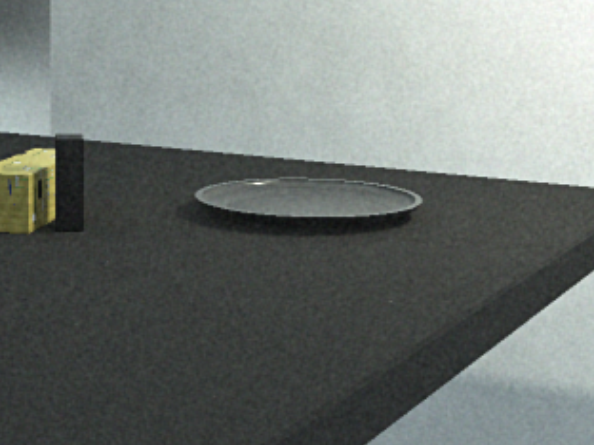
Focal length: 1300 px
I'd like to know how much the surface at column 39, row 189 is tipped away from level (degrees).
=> 90
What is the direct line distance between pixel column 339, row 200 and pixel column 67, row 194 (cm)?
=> 21.4
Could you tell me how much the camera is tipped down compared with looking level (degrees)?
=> 11
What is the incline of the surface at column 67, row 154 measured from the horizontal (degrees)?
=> 90
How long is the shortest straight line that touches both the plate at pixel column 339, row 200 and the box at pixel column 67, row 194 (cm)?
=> 8.0
